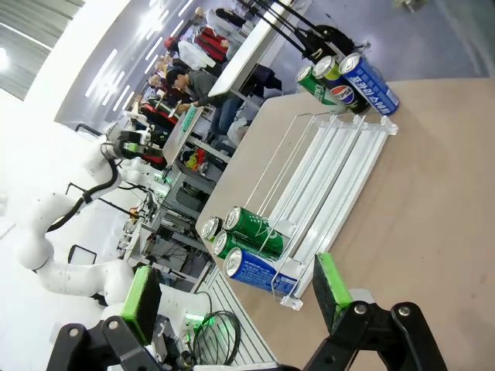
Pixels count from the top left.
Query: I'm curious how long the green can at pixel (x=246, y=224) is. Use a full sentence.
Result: The maximum extent of the green can at pixel (x=246, y=224) is roughly 128 mm.
